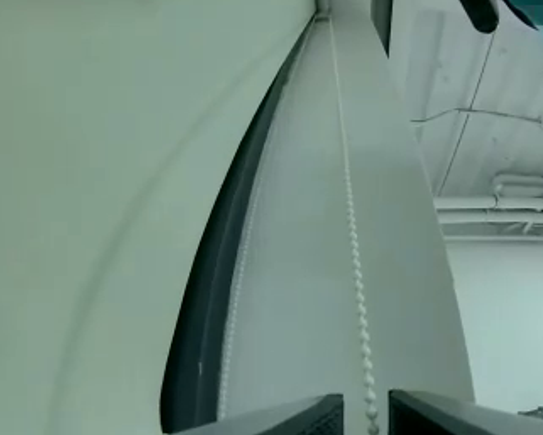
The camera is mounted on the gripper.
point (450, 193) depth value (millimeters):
1745
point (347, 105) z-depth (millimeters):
427
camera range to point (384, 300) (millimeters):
204
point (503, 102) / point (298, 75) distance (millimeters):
1482
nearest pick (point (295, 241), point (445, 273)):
point (445, 273)
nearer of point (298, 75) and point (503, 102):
point (298, 75)
